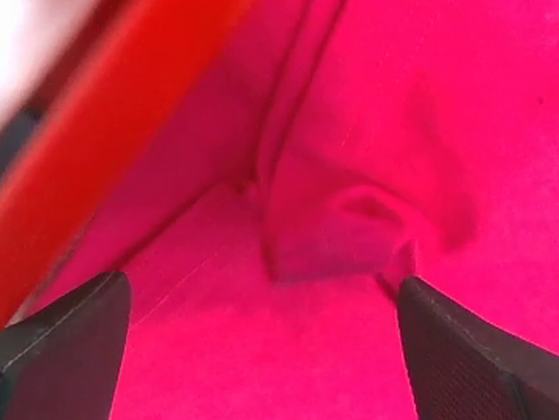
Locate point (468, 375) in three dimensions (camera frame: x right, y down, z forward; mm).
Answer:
(30, 26, 99)

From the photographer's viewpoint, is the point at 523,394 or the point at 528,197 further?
the point at 528,197

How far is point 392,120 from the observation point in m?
0.171

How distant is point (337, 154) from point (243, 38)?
0.041m

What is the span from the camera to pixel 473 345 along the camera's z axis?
3.89 inches

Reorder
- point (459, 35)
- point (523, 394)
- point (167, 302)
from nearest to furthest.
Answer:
point (523, 394), point (459, 35), point (167, 302)

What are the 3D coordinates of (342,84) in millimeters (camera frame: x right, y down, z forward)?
(17, -34, 167)

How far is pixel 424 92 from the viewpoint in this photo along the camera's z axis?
16.8 centimetres

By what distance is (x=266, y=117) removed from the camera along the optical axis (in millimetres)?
170

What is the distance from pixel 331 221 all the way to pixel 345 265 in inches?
0.56

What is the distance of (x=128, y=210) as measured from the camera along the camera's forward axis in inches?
7.00

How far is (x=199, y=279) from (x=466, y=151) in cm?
8.5

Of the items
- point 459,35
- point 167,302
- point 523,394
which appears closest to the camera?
point 523,394

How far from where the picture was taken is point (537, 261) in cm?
18.4

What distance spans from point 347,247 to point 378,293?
0.058ft

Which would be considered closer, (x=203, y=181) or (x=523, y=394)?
(x=523, y=394)

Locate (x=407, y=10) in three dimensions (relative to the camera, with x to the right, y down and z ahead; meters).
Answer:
(0.033, -0.052, 0.161)

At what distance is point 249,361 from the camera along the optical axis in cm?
19.2

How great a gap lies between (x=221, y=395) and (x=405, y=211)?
0.270 feet

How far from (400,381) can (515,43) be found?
0.348 feet

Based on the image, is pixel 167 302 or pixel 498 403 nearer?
pixel 498 403

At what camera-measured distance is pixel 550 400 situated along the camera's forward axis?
2.99 inches

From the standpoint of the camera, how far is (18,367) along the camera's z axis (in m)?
0.087
